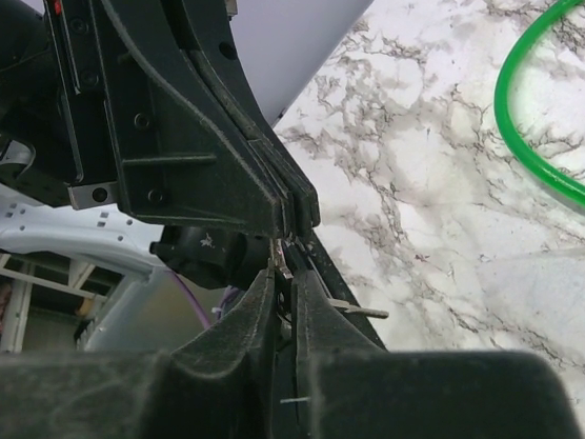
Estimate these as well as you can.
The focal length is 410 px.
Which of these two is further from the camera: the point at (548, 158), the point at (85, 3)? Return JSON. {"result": "point at (548, 158)"}
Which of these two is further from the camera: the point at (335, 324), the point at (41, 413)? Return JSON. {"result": "point at (335, 324)"}
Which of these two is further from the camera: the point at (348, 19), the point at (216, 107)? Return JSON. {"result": "point at (348, 19)"}
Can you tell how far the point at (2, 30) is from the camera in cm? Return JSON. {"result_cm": 19.6}
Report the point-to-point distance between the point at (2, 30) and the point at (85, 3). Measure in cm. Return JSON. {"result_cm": 7.4}
